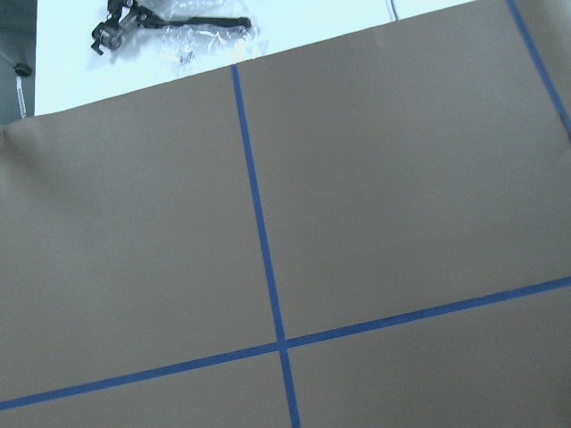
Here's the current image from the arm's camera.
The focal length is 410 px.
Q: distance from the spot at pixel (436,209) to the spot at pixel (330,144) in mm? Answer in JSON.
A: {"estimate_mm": 160}
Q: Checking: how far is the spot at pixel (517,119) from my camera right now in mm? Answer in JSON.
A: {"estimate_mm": 529}
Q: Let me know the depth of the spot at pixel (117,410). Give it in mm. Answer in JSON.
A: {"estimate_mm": 487}
